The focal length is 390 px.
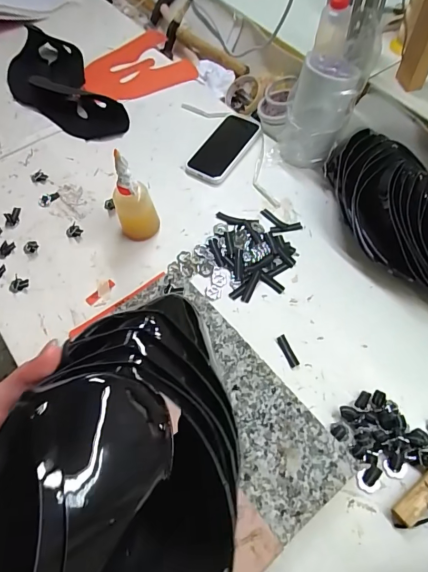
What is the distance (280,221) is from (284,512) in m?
0.446

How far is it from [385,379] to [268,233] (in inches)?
11.60

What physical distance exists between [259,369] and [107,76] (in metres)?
0.781

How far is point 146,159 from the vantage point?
810mm

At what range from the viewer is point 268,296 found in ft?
2.041

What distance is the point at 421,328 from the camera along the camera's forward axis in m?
0.581

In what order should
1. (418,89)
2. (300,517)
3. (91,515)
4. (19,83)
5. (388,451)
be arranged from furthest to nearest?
(19,83) > (418,89) > (388,451) > (300,517) > (91,515)

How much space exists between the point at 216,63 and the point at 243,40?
3.06 inches

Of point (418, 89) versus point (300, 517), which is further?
point (418, 89)

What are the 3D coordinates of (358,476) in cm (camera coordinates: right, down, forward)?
(18.0, 23.7, 48.8)

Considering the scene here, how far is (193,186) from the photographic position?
75.0 cm

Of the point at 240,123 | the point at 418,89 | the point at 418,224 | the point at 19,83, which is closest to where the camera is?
the point at 418,224

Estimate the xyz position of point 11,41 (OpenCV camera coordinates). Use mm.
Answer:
(-505, -608, 995)

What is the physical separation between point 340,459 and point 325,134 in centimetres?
52.3

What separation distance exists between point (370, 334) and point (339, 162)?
0.303 m

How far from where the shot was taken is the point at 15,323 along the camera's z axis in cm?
62.7

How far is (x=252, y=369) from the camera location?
541mm

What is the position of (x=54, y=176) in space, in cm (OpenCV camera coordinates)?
(-31.3, -21.5, 77.7)

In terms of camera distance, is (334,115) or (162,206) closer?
(334,115)

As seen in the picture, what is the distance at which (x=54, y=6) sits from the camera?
1.063 metres

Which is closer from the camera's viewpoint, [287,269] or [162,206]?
[287,269]

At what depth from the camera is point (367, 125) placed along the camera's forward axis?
2.337ft

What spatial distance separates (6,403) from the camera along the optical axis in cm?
27.2
